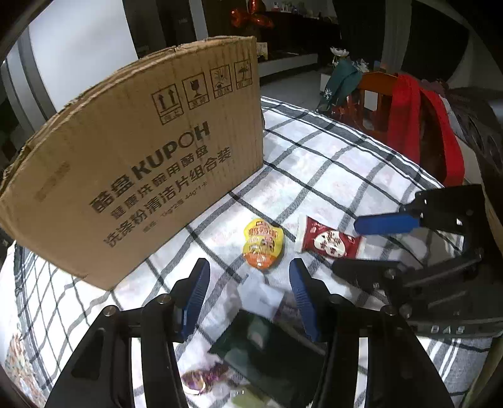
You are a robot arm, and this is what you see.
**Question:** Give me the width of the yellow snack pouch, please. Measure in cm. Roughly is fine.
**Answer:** 4

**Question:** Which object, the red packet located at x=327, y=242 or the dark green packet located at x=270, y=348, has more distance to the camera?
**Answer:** red packet

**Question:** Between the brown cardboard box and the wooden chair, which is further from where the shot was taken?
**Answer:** wooden chair

